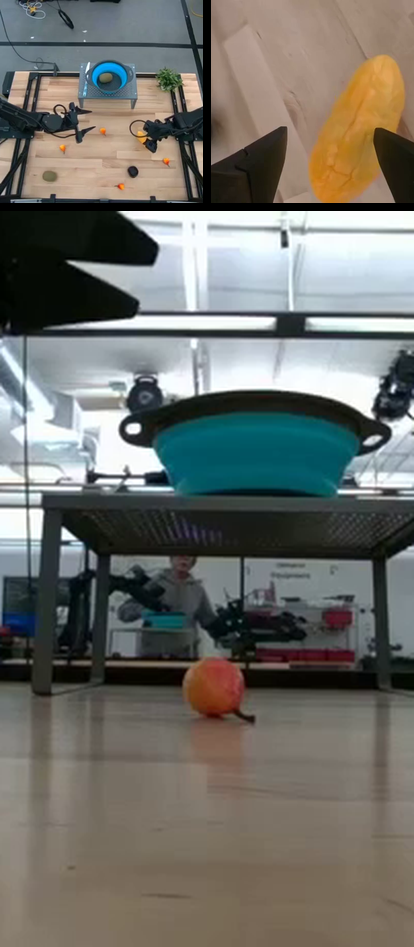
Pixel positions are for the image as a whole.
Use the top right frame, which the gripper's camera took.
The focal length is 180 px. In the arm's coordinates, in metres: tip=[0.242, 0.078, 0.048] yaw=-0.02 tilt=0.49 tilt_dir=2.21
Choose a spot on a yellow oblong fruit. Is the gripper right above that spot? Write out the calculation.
Yellow oblong fruit: at (360, 127)
Where the gripper would land: (338, 131)
Error right in the picture ≈ 0.014 m
Error up in the picture ≈ 0.002 m
Picture right, in the arm's axes = (cos(yaw), sin(yaw)) = (cos(-0.02), sin(-0.02)) = (1.000, -0.020)
Picture up, in the arm's axes = (-sin(yaw), cos(yaw)) = (0.020, 1.000)
Move = error right · picture right + error up · picture up = 0.014 · (1.000, -0.020) + 0.002 · (0.020, 1.000) = (0.014, 0.002) m
Target = tip + move = (0.242, 0.078) + (0.014, 0.002) = (0.256, 0.080) m
Distance to move = √(0.014² + 0.002²) = 0.014 m
Lined up (within 0.02 m)? 0.014 < 0.02, so yes
